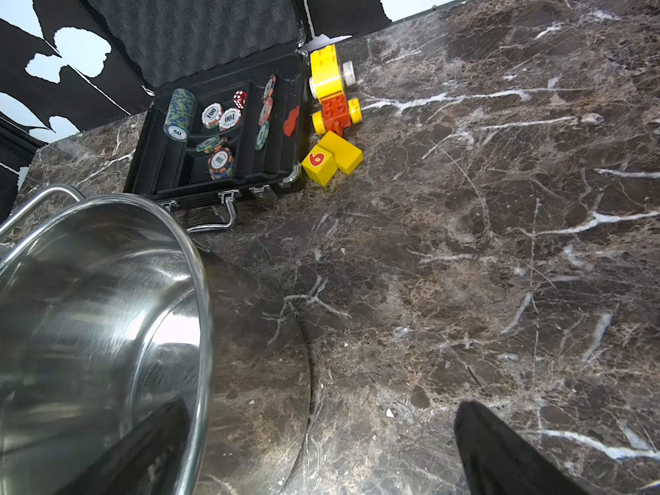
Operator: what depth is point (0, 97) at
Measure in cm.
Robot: 53.3 centimetres
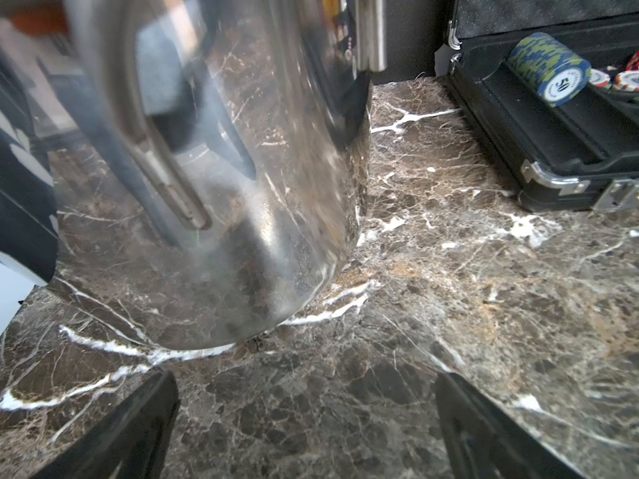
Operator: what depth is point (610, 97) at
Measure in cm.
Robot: 24.6 centimetres
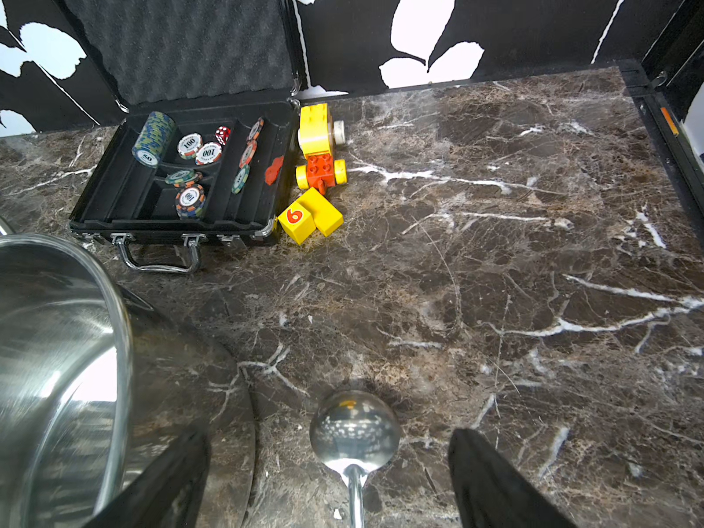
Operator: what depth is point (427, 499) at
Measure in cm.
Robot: 23.3 centimetres
